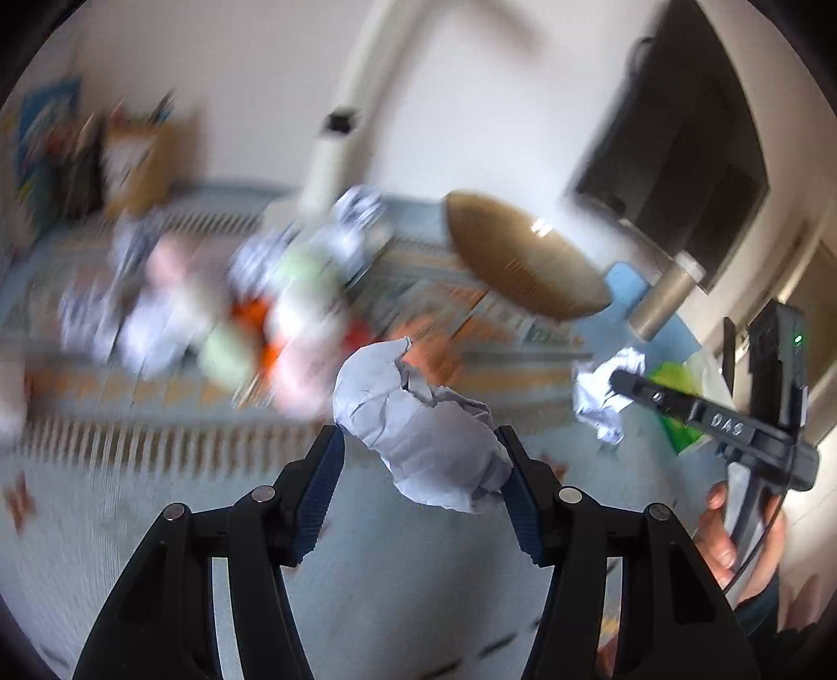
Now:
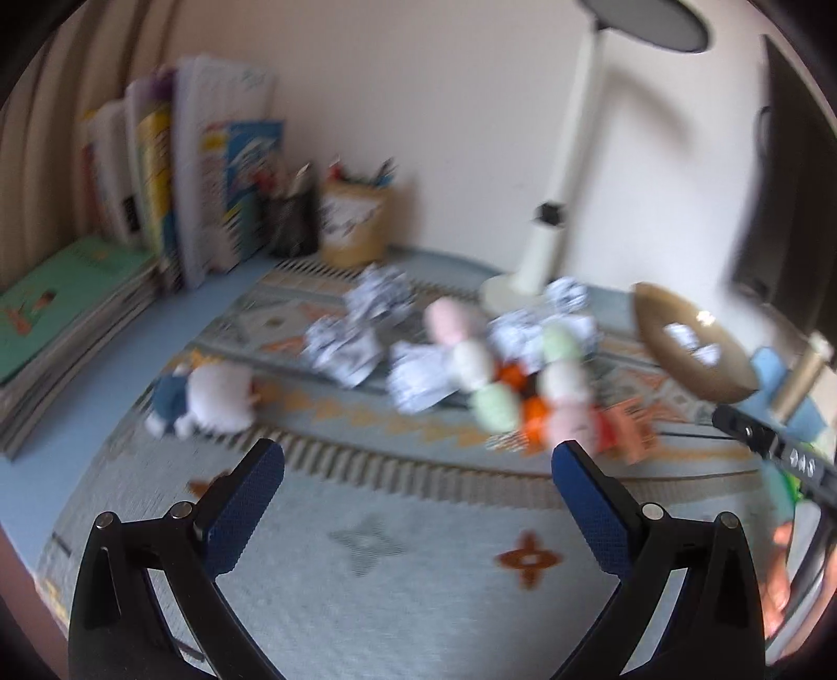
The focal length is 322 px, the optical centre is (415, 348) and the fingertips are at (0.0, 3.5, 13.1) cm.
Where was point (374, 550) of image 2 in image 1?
[129, 538]
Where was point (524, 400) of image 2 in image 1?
[261, 340]
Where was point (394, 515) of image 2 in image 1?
[142, 497]
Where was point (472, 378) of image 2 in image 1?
[193, 325]
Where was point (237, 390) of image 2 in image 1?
[11, 385]
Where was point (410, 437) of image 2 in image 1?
[154, 404]
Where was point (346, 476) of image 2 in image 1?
[101, 459]
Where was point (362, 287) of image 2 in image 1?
[122, 238]
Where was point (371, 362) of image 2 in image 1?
[113, 325]
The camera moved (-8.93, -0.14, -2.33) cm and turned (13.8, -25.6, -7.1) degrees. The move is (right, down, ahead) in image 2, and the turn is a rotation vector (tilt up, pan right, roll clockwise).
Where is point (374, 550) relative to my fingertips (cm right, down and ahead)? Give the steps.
Match in image 1: (129, 538)
Lens distortion: too large to triangulate
Depth ≈ 15.4 cm
Right of the camera ≈ -2.3 cm
Down from the camera ≈ 11.3 cm
From the fingertips = (right, down, depth) − fingertips = (-2.3, 11.3, 15.4) − (0.0, 3.5, 13.1) = (-2.3, 7.8, 2.3) cm
Would closing now pinch that exact spot? no
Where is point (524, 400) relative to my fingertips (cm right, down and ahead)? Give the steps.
Match in image 1: (261, 340)
Lens distortion: too large to triangulate
Depth ≈ 24.1 cm
Right of the camera ≈ 8.6 cm
Down from the camera ≈ 4.1 cm
From the fingertips = (right, down, depth) − fingertips = (8.6, 4.1, 24.1) − (0.0, 3.5, 13.1) = (8.6, 0.6, 11.0) cm
Would closing now pinch that exact spot? no
